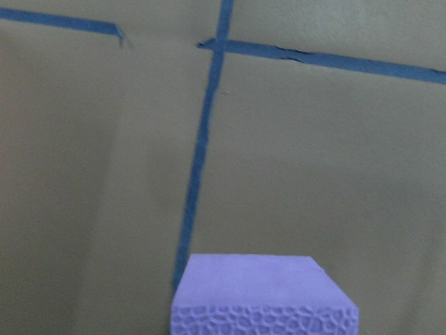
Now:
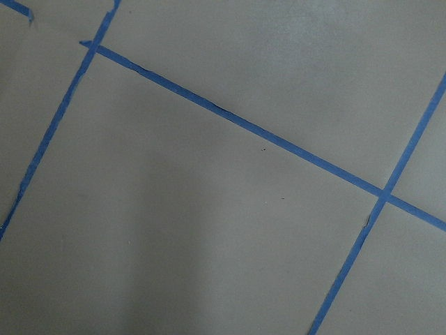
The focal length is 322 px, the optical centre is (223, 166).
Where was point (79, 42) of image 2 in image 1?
[197, 44]
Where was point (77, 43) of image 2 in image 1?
[195, 47]
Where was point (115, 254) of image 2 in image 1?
out of view
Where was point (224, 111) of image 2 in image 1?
out of view
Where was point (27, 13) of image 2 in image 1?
[114, 30]
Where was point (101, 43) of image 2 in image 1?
[229, 36]
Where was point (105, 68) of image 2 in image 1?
[245, 69]
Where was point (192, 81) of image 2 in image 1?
[385, 45]
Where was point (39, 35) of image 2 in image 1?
[138, 55]
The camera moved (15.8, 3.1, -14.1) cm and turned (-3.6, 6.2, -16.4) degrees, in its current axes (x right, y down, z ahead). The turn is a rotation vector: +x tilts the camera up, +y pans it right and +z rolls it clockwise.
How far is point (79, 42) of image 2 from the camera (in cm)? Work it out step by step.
In image 1: (197, 44)
Lens distortion: small
Corrected for the turn = (197, 44) rotated by (3.6, -6.2, 16.4) degrees = (201, 12)
Parallax in x = 201 - 79 = 122 px
Pixels from centre = 201 - 223 = -22 px
Depth = (focal length · move right - pixels from centre · move ahead) / parallax = (322 · 15.8 - (-22) · (-14.1)) / 122 = (5087.6 - 310.2) / 122 = 4777.4 / 122 = 39.2 cm
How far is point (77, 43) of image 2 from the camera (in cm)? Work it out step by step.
In image 1: (195, 47)
Lens distortion: small
Corrected for the turn = (195, 47) rotated by (3.6, -6.2, 16.4) degrees = (198, 14)
Parallax in x = 198 - 77 = 121 px
Pixels from centre = 198 - 223 = -25 px
Depth = (focal length · move right - pixels from centre · move ahead) / parallax = (322 · 15.8 - (-25) · (-14.1)) / 121 = (5087.6 - 352.5) / 121 = 4735.1 / 121 = 39.1 cm
